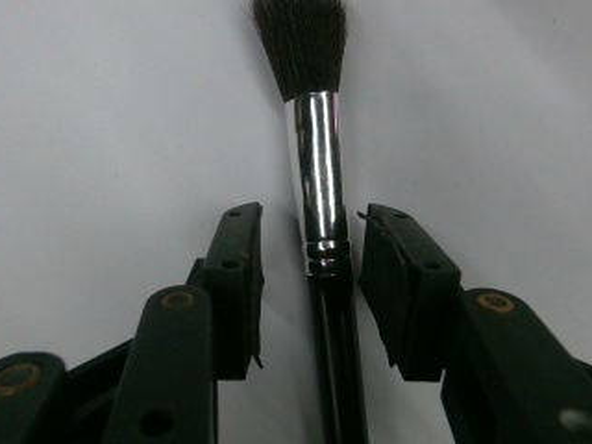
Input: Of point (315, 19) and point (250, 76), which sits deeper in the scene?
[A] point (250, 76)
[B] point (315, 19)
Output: A
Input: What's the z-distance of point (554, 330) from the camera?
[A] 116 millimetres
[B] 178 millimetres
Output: A
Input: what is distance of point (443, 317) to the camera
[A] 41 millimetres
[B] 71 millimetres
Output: B
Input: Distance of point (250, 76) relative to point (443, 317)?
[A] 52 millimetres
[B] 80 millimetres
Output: B
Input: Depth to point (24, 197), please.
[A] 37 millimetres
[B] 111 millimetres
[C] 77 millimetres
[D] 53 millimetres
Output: B
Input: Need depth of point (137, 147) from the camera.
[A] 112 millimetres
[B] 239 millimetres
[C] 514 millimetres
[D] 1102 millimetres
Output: A
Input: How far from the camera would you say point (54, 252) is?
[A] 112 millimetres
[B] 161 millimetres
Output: A
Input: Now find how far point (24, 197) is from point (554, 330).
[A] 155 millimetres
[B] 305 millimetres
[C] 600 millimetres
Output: A
